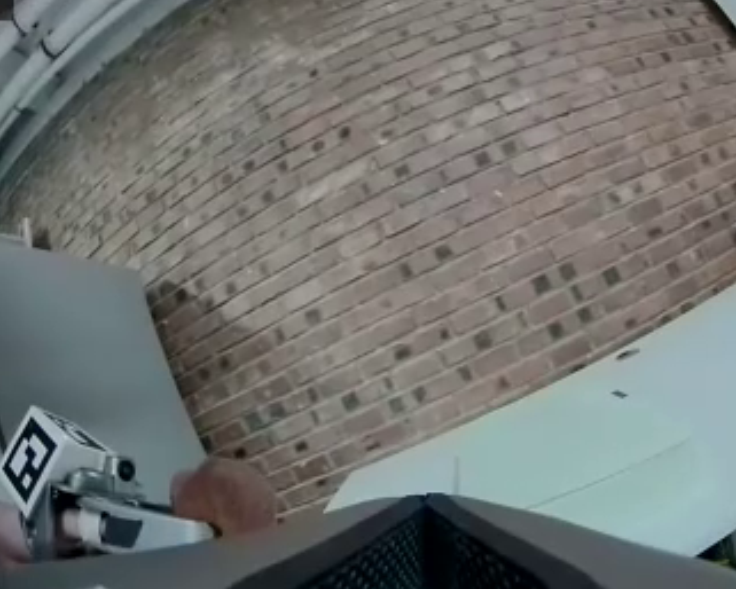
Which is closer: the point at (558, 496), the point at (659, 269)?
The point at (558, 496)

Is the point at (503, 404) set back farther from the camera than the point at (455, 452)? Return a boolean.
True

Given the point at (498, 120) and the point at (583, 454), return the one farther from the camera.
The point at (498, 120)

The point at (581, 255) — depth, in centimeters?
Approximately 75.8 centimeters

Find the real distance, not the image one, between the point at (503, 404) and the point at (659, 269). [centimeters]
Approximately 54.7 centimeters

